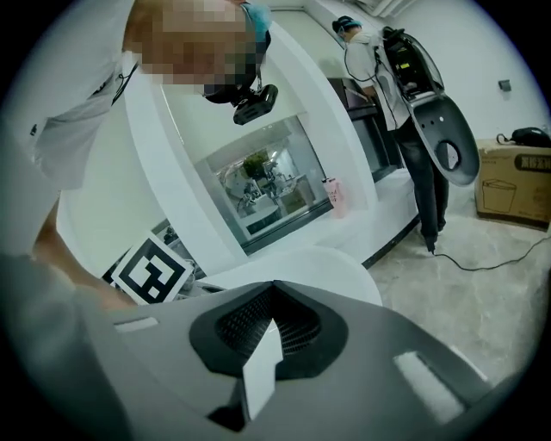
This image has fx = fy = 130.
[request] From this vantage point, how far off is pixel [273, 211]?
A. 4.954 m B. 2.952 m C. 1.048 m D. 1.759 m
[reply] C. 1.048 m
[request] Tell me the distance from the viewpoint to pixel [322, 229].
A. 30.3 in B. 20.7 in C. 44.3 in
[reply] A. 30.3 in
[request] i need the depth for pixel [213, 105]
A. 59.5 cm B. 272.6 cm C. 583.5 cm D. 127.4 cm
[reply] A. 59.5 cm
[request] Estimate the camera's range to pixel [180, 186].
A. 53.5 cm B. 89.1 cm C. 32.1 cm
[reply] A. 53.5 cm
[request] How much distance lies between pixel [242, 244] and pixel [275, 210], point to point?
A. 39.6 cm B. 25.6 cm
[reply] A. 39.6 cm
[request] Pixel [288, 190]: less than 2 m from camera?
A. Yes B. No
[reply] A. Yes
